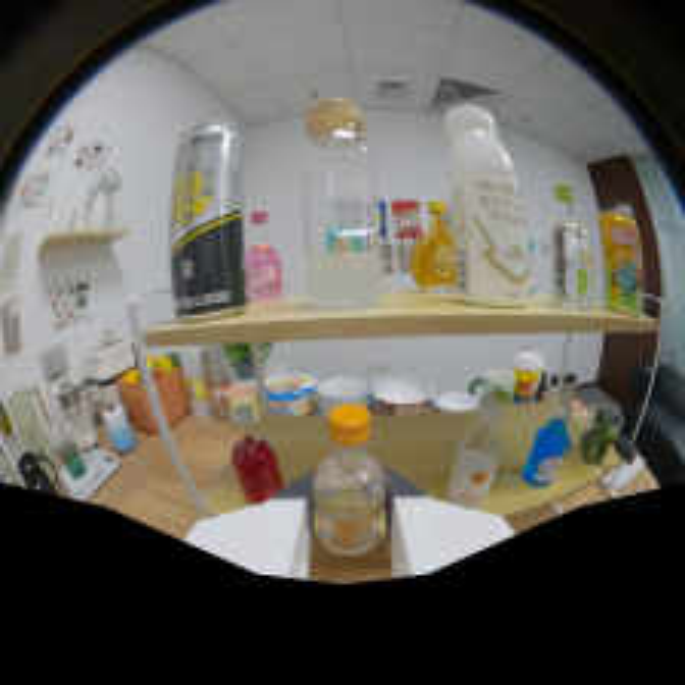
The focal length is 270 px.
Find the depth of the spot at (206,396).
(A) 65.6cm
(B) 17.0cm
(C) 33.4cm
A
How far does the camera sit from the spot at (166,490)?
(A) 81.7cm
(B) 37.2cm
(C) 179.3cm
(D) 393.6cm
B
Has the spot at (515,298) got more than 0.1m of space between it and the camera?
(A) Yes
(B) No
A
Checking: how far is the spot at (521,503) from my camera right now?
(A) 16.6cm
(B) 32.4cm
A
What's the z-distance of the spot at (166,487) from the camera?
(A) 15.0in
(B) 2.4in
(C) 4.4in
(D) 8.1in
A
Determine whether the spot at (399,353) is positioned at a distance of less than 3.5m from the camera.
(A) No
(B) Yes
B
